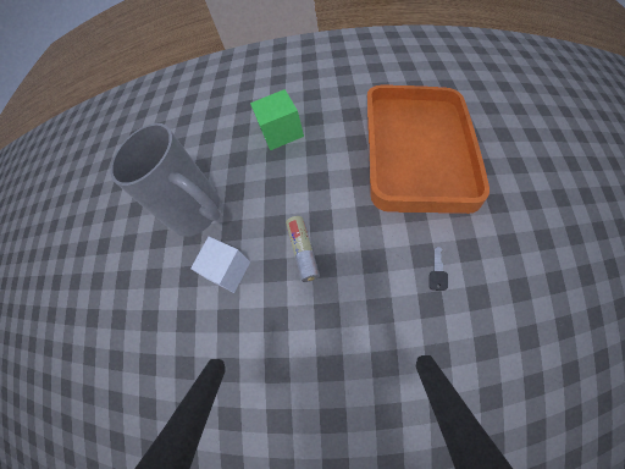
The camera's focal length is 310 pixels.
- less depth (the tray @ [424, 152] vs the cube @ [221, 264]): cube
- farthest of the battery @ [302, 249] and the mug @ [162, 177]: battery
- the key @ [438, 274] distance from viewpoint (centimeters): 28.1
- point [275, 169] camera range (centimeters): 36.1
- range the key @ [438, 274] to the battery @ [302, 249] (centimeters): 13.5
